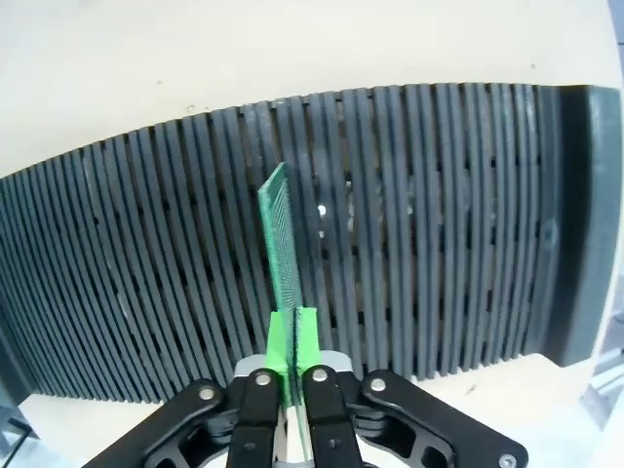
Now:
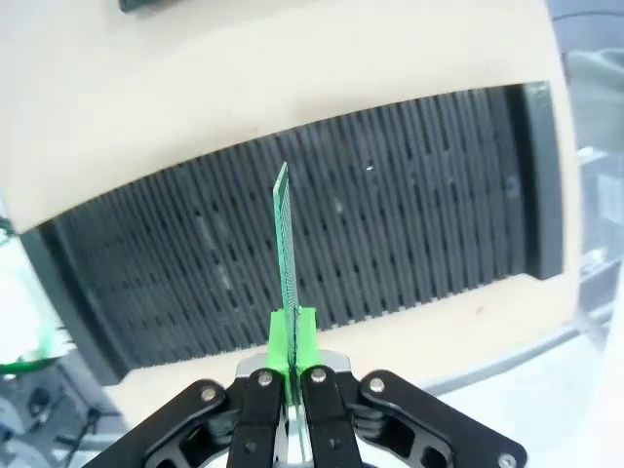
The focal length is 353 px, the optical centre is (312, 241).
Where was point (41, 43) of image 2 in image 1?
out of view
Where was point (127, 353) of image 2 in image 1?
[26, 373]
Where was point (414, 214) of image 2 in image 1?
[404, 260]
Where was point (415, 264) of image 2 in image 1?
[395, 331]
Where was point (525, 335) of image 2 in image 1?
[521, 417]
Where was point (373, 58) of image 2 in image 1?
[372, 21]
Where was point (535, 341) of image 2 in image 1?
[532, 423]
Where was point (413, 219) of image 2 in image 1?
[402, 267]
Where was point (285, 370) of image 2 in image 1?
on the gripper
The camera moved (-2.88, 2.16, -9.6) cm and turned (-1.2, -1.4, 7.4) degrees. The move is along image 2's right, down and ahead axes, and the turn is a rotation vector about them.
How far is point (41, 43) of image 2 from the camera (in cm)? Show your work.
Match in image 1: out of view, so can't triangulate
Depth by eye: about 22.8 cm
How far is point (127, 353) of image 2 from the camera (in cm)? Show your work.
Match in image 1: (26, 373)
Lens distortion: too large to triangulate
Depth by eye: about 31.5 cm
